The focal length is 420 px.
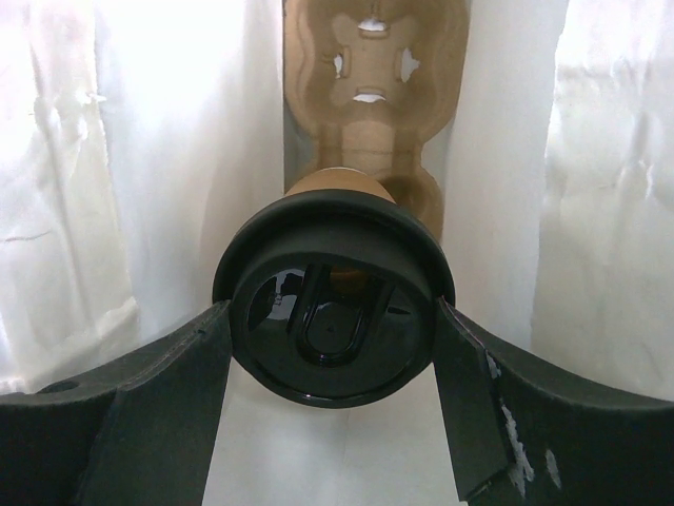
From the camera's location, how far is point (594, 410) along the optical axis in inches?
2.15

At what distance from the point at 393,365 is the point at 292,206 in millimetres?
67

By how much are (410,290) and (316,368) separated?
47mm

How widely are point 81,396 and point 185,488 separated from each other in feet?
0.162

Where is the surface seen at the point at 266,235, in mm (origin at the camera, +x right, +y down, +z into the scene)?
(-24, -7, 139)

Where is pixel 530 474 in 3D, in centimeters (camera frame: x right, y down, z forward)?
(3.4, 3.9, 7.3)

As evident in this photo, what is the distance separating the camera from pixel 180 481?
96mm

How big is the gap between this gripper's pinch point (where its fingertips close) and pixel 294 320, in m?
0.016

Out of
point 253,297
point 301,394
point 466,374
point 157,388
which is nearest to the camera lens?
point 157,388

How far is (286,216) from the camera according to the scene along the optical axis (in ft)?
0.449

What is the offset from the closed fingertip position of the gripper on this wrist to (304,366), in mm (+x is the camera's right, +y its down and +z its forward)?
(-10, 20, 0)

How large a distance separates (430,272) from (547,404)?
0.081m

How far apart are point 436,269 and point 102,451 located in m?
0.111

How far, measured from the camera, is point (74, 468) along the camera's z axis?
6.1 cm

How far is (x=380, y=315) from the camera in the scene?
13.8 cm

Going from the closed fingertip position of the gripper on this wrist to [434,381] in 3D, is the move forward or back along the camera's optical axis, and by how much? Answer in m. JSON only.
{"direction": "forward", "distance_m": 0.135}

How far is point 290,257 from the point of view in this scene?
0.126m

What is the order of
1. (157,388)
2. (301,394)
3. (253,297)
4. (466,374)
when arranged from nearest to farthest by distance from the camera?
(157,388) → (466,374) → (253,297) → (301,394)

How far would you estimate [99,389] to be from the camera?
71mm

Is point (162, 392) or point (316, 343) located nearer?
point (162, 392)

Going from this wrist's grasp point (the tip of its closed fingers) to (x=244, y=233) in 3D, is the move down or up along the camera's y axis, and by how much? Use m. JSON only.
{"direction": "up", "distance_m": 0.027}

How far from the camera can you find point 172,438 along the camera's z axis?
0.092m

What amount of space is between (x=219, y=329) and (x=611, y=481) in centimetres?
10.3

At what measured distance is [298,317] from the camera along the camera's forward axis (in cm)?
13.9

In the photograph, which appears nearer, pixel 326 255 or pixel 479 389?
pixel 479 389

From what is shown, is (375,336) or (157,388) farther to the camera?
(375,336)

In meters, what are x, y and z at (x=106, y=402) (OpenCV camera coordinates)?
(-0.037, 0.023, 0.066)
